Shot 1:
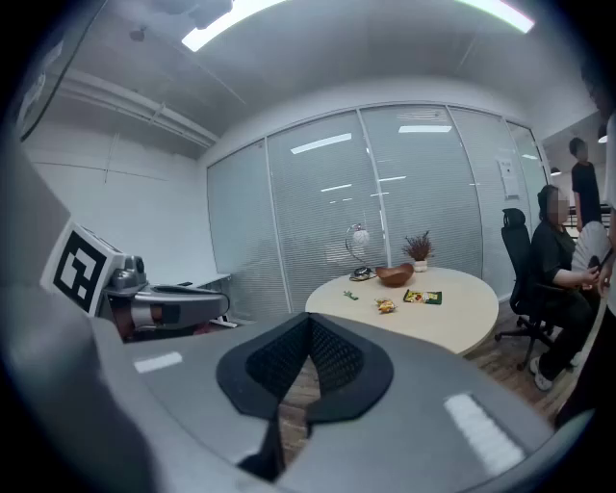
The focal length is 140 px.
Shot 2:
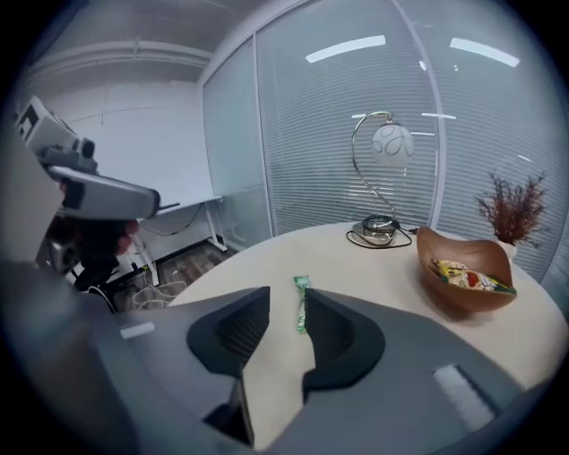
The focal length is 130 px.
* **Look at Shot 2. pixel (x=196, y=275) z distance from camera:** 1.3 m
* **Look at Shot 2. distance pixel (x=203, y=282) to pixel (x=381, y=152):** 0.6 m
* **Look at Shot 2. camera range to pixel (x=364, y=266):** 0.3 m
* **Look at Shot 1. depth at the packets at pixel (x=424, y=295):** 0.5 m
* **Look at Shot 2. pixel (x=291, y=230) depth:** 1.0 m
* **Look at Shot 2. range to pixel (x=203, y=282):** 0.3 m
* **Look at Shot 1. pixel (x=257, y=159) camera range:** 1.6 m
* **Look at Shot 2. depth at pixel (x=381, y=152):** 0.3 m
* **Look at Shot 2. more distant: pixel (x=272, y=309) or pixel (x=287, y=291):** Pixel (x=287, y=291)
